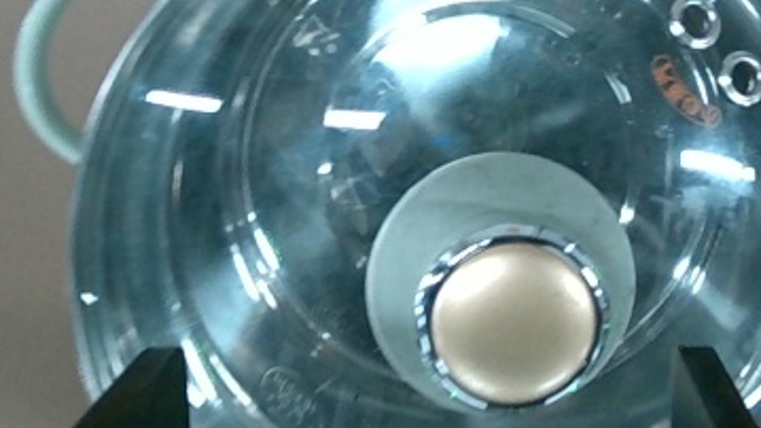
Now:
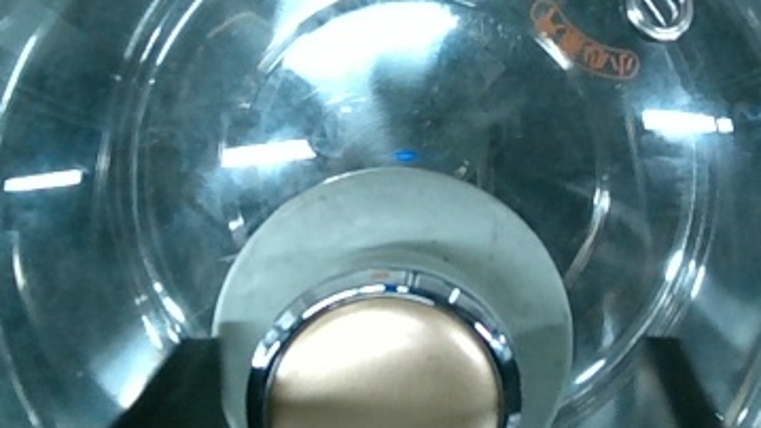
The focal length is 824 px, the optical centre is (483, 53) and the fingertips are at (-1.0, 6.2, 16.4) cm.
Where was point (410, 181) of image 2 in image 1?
[543, 167]
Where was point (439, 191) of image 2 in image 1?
[563, 179]
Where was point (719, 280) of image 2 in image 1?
[717, 287]
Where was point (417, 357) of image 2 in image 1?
[543, 290]
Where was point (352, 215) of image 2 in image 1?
[498, 183]
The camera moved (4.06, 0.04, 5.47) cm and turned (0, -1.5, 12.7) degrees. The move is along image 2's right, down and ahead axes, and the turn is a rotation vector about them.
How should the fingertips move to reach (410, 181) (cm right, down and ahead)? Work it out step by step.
Match in image 1: (543, 167)
Lens distortion: small
Corrected for the turn = (543, 167) rotated by (0, 1.5, -12.7) degrees = (588, 149)
Shift in x = 588 - 410 = 178 px
Pixels from centre = 588 - 483 = 105 px
Depth = (focal length * move right - pixels from centre * move ahead) / shift = (824 * 4.06 - 105 * 5.47) / 178 = (3345.44 - 574.35) / 178 = 2771.09 / 178 = 15.6 cm
Right of the camera = (x - centre x) * depth / focal length = (410 - 483) * 15.6 / 824 = -1.4 cm
Down from the camera = (y - centre y) * depth / focal length = (181 - 53) * 15.6 / 824 = 2.4 cm
Offset = (right, down, depth) - fingertips = (-1.4, 2.4, 15.6) - (-1.0, 6.2, 16.4) = (-0.4, -3.8, -0.8) cm
Between the fingers? no
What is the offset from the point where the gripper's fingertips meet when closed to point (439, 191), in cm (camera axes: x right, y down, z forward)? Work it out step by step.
Match in image 1: (563, 179)
Lens distortion: small
Corrected for the turn = (563, 179) rotated by (0, 1.5, -12.7) degrees = (611, 156)
Shift in x = 611 - 439 = 172 px
Pixels from centre = 611 - 483 = 128 px
Depth = (focal length * move right - pixels from centre * move ahead) / shift = (824 * 4.06 - 128 * 5.47) / 172 = (3345.44 - 700.16) / 172 = 2645.28 / 172 = 15.4 cm
Right of the camera = (x - centre x) * depth / focal length = (439 - 483) * 15.4 / 824 = -0.8 cm
Down from the camera = (y - centre y) * depth / focal length = (191 - 53) * 15.4 / 824 = 2.6 cm
Offset = (right, down, depth) - fingertips = (-0.8, 2.6, 15.4) - (-1.0, 6.2, 16.4) = (0.2, -3.6, -1.0) cm
Between the fingers? no
